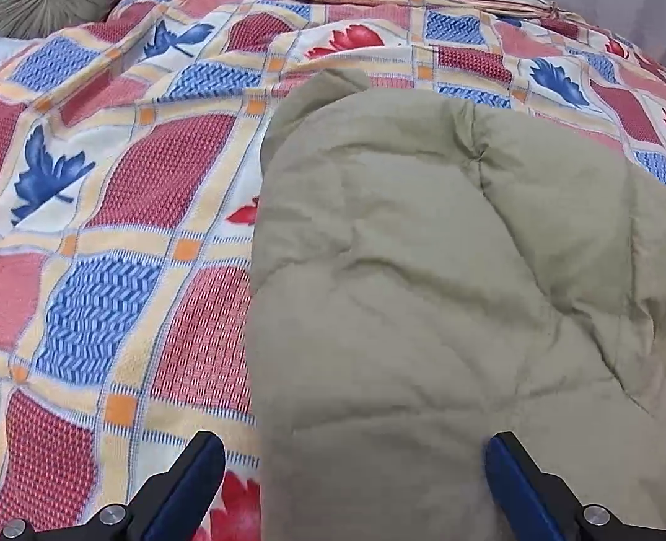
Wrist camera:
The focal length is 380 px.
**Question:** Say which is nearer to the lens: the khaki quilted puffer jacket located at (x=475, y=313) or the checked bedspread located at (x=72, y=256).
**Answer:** the khaki quilted puffer jacket

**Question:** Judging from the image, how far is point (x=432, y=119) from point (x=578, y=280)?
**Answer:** around 106 millimetres

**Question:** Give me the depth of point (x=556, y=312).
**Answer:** around 130 millimetres

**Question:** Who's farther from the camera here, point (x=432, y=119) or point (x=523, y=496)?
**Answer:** point (x=432, y=119)

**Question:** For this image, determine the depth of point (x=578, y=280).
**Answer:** around 133 millimetres

